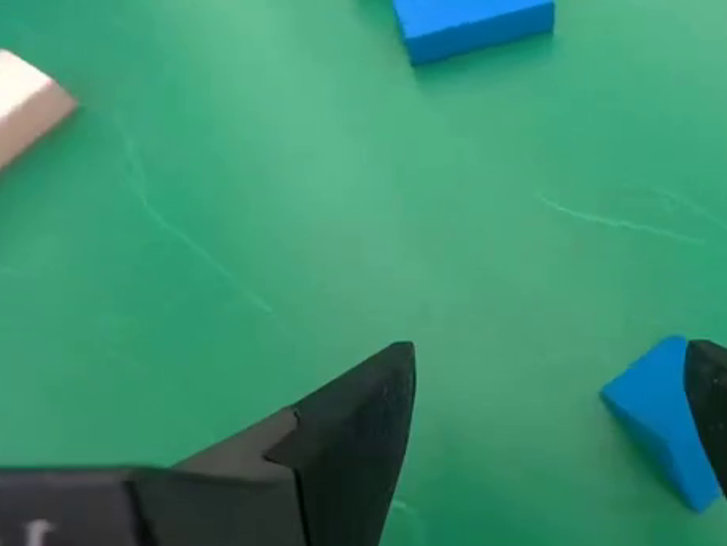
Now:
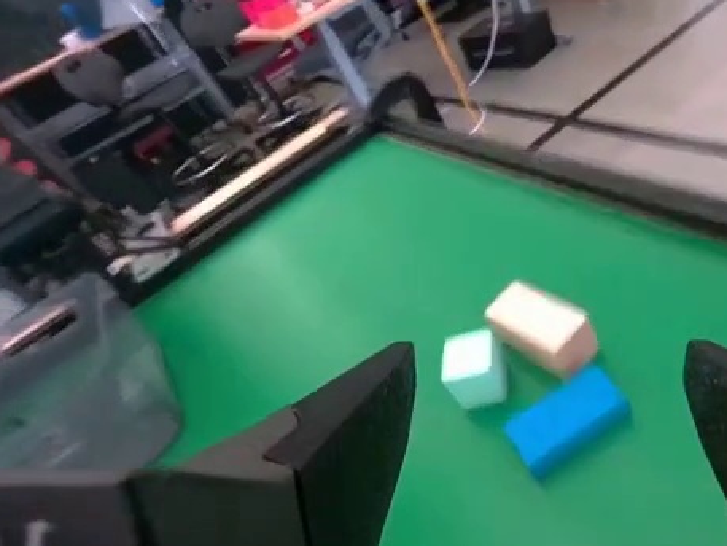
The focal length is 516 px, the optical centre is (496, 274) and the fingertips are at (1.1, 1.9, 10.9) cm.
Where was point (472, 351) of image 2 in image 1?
out of view
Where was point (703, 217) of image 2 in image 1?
out of view
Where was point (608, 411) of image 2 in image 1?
[526, 10]
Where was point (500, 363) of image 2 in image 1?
out of view
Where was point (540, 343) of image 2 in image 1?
out of view
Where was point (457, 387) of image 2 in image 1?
out of view
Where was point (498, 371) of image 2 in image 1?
out of view
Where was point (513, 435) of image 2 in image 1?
[398, 7]
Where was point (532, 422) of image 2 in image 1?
out of view
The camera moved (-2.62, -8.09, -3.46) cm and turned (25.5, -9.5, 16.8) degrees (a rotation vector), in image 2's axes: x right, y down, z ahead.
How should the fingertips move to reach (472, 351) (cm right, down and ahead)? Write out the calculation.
Match in image 1: out of view, so can't triangulate
Estimated depth ~ 29.5 cm
Right of the camera = (x - centre x) * depth / focal length = (472 - 496) * 29.5 / 516 = -1.4 cm
Down from the camera = (y - centre y) * depth / focal length = (351 - 274) * 29.5 / 516 = 4.4 cm
From the fingertips = (right, down, depth) - fingertips = (-1.4, 4.4, 29.5) - (1.1, 1.9, 10.9) = (-2.5, 2.5, 18.6) cm
Between the fingers? no
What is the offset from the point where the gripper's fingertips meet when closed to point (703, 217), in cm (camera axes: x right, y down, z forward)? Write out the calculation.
Match in image 1: out of view, so can't triangulate
Estimated depth ~ 33.2 cm
Right of the camera = (x - centre x) * depth / focal length = (703 - 496) * 33.2 / 516 = 13.3 cm
Down from the camera = (y - centre y) * depth / focal length = (217 - 274) * 33.2 / 516 = -3.7 cm
From the fingertips = (right, down, depth) - fingertips = (13.3, -3.7, 33.2) - (1.1, 1.9, 10.9) = (12.2, -5.6, 22.3) cm
Between the fingers? no
